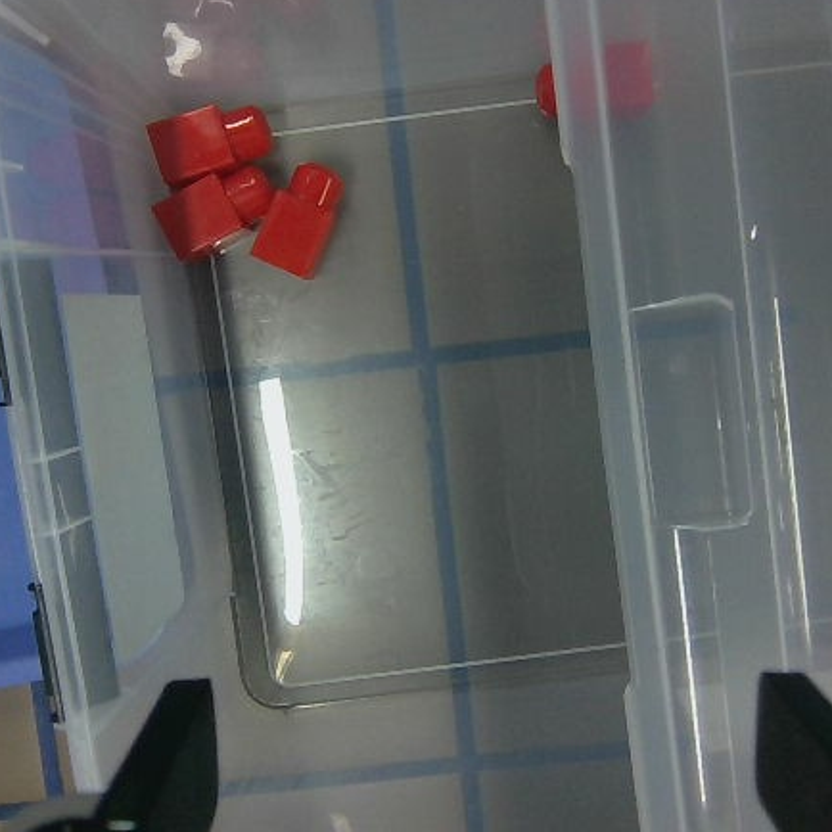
Question: How far does the hand need to go straight ahead to be even with the blocks, in centimeters?
Answer: 30.5 centimetres

Question: sideways move needed to align with the blocks, in centimeters?
Answer: 10.5 centimetres left

Question: For the tool to point directly at the blocks, does it move up or down in the camera picture?
Answer: up

